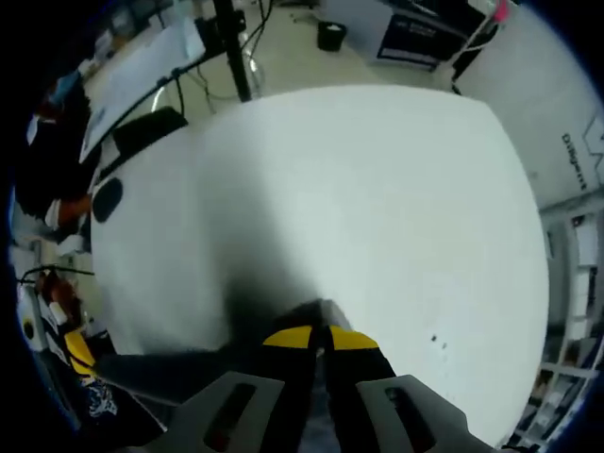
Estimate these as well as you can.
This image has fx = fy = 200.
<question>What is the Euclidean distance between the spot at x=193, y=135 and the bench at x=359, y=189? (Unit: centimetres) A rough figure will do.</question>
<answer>29 centimetres</answer>
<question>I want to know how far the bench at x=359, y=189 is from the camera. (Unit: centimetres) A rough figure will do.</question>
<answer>27 centimetres</answer>
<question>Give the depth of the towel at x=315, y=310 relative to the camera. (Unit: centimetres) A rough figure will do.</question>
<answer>24 centimetres</answer>
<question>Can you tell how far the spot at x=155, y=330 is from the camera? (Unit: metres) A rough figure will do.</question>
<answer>0.21 metres</answer>
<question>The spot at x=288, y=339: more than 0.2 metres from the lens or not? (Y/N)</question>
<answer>N</answer>
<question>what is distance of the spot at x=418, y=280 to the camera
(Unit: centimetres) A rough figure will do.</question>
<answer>26 centimetres</answer>
